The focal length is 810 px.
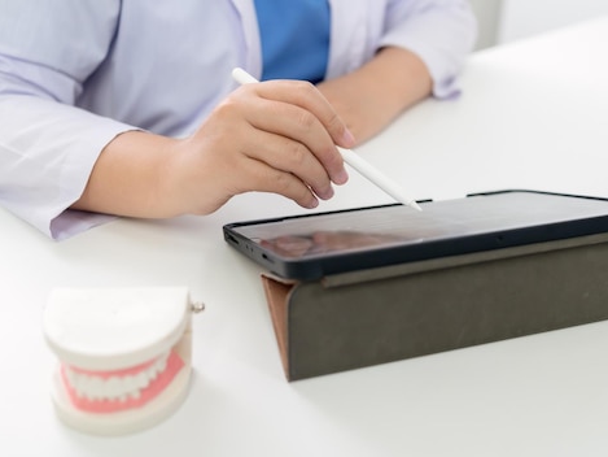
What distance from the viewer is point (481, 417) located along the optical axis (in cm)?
38

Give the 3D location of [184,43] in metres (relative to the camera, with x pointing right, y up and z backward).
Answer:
(-0.10, 0.15, -0.67)

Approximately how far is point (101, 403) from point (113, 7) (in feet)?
1.22

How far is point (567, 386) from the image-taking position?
0.41m

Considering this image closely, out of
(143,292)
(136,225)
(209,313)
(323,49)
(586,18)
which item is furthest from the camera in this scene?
(586,18)

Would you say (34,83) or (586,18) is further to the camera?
(586,18)

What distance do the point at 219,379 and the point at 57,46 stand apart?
0.32m

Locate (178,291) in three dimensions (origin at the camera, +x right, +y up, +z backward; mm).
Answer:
(-58, -29, -375)

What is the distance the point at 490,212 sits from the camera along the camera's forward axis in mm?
479

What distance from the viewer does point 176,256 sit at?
51 cm

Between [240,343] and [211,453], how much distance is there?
0.08 m

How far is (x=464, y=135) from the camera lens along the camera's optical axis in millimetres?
732

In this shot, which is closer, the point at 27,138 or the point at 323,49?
the point at 27,138

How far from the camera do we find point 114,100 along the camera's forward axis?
700mm

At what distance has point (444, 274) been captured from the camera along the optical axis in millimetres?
405

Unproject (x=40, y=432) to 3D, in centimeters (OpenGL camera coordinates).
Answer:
(-12, -9, -37)

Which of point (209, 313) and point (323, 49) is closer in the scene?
point (209, 313)

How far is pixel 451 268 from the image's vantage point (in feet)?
1.33

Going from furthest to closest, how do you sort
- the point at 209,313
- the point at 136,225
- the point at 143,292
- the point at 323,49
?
the point at 323,49 → the point at 136,225 → the point at 209,313 → the point at 143,292

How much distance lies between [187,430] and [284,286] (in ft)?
0.30

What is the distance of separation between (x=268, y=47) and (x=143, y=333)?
42 cm

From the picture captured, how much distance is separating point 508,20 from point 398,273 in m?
1.63

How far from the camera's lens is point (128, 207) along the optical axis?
546 millimetres
